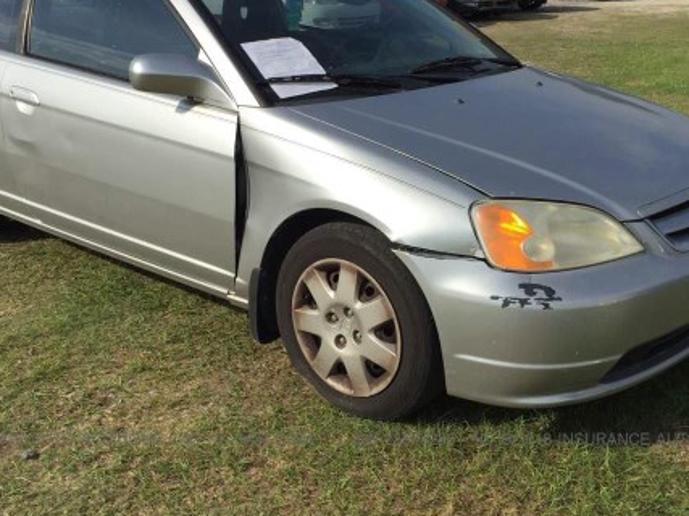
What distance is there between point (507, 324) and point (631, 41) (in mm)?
12922

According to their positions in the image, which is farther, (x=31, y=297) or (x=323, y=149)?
(x=31, y=297)

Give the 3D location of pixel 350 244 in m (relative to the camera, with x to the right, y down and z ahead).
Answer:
(0.02, -0.04, 2.98)

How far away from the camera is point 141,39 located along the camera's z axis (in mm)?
3679

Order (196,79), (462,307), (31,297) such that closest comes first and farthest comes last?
(462,307) → (196,79) → (31,297)

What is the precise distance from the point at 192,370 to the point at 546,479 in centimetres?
140

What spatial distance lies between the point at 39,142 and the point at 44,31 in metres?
0.51

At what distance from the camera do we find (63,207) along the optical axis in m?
4.02

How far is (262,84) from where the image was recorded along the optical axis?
3342mm

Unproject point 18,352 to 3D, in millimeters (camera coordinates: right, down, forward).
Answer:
(-1288, 373, 3692)

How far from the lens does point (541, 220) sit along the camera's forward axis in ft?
9.22

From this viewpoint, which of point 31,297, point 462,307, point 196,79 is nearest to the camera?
point 462,307

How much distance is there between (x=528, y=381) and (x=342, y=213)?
0.80m

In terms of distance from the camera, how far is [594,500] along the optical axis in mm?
2739

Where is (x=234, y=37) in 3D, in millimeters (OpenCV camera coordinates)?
(-411, -824, 3488)

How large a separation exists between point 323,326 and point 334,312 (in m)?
0.08

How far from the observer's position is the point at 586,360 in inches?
110

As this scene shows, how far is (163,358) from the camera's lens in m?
3.63

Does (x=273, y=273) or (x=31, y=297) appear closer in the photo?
(x=273, y=273)

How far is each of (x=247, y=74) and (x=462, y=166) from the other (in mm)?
908

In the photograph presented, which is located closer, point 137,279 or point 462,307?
point 462,307

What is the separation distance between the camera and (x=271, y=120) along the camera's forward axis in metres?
3.22

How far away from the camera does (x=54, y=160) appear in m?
3.95
